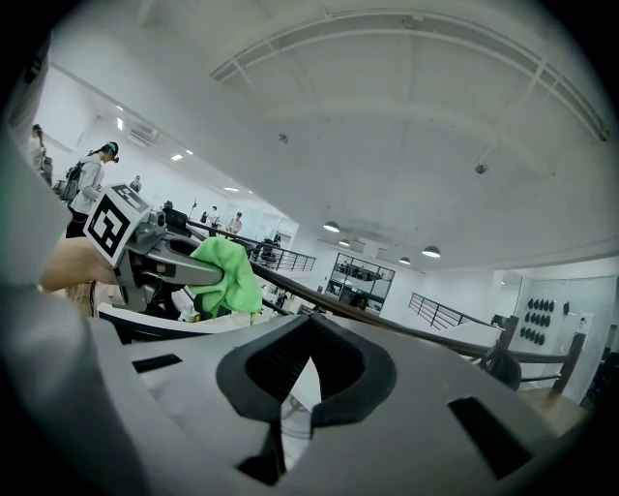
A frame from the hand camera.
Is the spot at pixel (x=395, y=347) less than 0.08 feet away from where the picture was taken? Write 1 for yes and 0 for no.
0
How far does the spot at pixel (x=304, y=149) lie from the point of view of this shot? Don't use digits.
nine feet
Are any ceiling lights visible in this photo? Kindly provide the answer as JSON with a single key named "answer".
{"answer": "yes"}
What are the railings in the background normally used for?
They are normally used to keep people from falling over an edge.
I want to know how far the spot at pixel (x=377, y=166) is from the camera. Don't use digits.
ten feet
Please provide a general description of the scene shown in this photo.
The photo is a wide-angle view of a bright indoor space with white walls, ceiling lights and dark railings, with several people standing in the background. In the foreground are the dark-tipped jaws of a gripper, with a pointed, shiny object visible between them. To the left, another gripper bearing a black-and-white square marker holds a bright green cloth.
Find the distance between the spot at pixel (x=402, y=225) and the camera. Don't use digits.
fifteen feet
